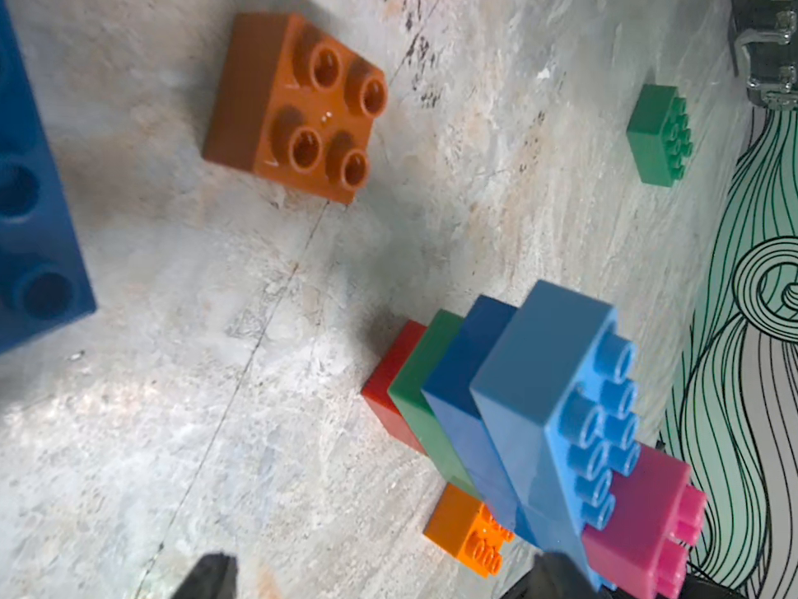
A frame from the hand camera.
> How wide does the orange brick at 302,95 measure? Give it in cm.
approx. 4 centimeters
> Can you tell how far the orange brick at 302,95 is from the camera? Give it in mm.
approx. 120 millimeters
